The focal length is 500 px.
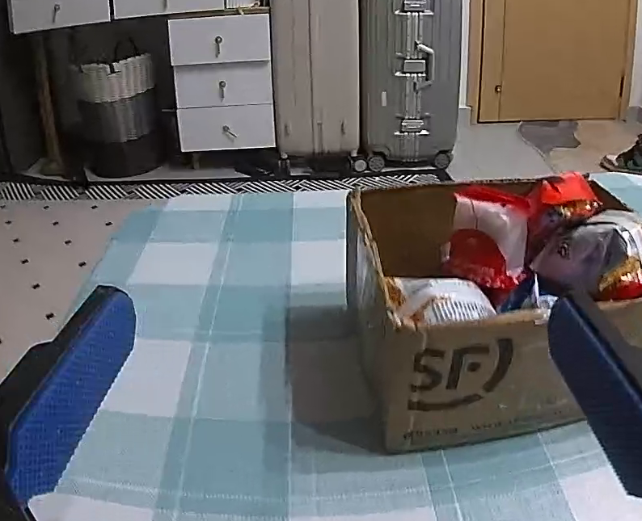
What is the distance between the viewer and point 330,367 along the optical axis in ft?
1.356

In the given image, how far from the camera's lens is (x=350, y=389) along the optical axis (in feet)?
1.283

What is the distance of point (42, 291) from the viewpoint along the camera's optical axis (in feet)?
4.535

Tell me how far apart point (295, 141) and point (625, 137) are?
179.0 cm

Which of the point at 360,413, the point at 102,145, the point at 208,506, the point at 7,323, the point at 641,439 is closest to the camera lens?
the point at 641,439

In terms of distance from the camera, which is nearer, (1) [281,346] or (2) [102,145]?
(1) [281,346]

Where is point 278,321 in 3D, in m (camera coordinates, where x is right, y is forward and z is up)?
(-0.040, 0.466, -0.058)

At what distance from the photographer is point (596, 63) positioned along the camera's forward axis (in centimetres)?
233.2

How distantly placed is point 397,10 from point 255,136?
0.782 metres

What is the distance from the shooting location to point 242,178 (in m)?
2.059

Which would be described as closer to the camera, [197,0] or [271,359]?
[271,359]

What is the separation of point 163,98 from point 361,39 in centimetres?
93.1

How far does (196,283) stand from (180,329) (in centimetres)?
7.4

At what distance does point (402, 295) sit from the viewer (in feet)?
1.134

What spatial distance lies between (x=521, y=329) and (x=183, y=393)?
261mm

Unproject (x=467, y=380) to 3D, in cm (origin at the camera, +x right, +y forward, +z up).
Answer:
(8.7, 28.9, -7.6)

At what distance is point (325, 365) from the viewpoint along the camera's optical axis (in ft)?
1.362

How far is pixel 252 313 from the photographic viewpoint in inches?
18.79

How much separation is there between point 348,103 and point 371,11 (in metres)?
0.389

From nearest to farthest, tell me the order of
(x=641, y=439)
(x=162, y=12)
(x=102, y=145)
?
(x=641, y=439) < (x=162, y=12) < (x=102, y=145)

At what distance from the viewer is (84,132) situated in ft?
6.580

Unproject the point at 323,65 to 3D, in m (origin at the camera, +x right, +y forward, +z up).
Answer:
(0.008, 1.852, 0.766)

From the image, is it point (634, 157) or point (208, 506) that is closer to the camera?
point (208, 506)
